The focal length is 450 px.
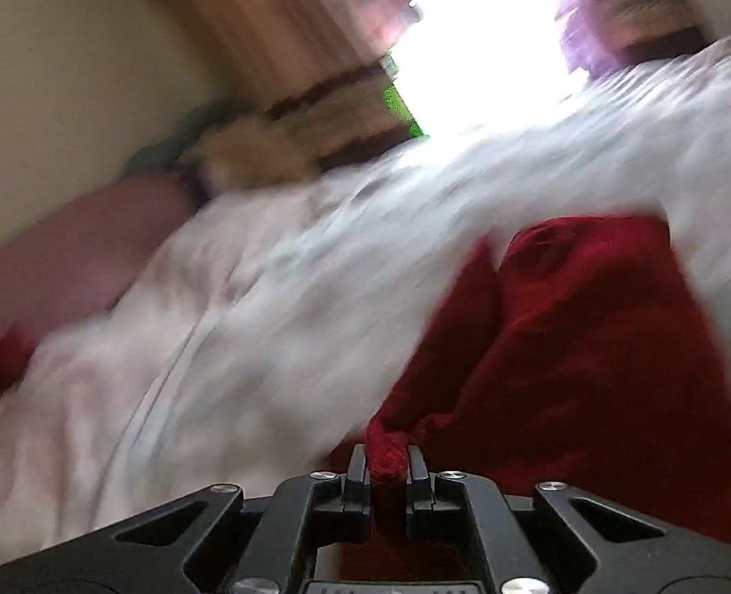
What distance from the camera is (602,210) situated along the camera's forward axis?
0.497 m

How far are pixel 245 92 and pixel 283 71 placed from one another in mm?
237

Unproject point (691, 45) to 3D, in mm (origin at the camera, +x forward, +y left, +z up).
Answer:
(1347, -1344, 1134)

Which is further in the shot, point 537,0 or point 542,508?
point 537,0

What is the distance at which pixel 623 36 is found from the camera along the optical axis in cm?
146.8

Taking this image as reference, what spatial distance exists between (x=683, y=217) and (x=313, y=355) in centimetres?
47.0

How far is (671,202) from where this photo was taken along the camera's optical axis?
17.09 inches

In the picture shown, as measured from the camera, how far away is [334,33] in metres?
1.705

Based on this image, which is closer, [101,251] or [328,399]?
[328,399]

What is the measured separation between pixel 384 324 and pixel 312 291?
24.1cm

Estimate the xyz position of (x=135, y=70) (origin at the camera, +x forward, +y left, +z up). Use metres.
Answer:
(1.842, 1.136, 1.145)

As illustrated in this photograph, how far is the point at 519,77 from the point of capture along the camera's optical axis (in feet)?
7.778

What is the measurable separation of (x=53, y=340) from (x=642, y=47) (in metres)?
2.241

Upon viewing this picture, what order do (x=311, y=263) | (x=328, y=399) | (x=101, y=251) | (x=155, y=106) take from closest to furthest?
1. (x=328, y=399)
2. (x=311, y=263)
3. (x=101, y=251)
4. (x=155, y=106)

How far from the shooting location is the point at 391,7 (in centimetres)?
227.5

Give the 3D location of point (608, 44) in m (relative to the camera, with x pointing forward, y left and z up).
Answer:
(1.567, -1.031, 1.147)

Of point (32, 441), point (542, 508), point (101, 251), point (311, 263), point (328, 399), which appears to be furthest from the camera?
point (101, 251)

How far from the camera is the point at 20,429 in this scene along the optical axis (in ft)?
1.882

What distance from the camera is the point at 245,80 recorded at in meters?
1.855

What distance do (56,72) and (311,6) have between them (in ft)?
3.828

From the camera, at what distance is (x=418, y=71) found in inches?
99.19

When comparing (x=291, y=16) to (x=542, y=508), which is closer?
(x=542, y=508)

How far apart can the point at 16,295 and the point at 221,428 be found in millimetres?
919
